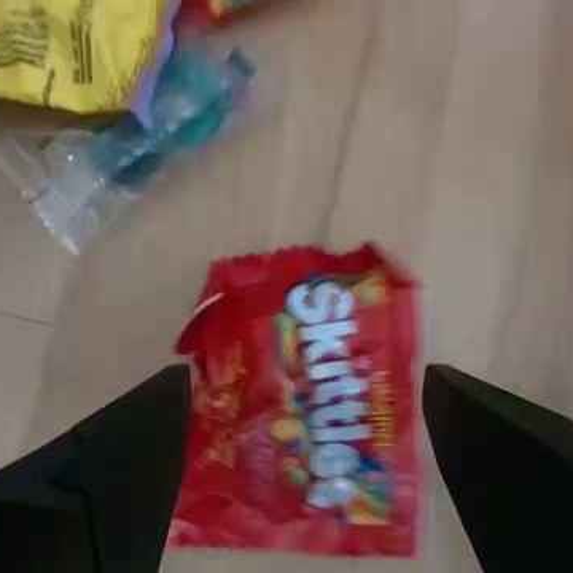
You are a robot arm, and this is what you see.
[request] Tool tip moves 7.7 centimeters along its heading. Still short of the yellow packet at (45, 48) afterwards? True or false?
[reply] false
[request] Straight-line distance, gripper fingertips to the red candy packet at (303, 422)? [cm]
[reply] 1.8 centimeters
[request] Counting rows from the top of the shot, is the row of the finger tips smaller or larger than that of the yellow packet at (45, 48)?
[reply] larger
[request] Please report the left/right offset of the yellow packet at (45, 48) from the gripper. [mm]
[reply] 64 millimeters to the left
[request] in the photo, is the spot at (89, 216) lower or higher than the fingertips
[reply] higher
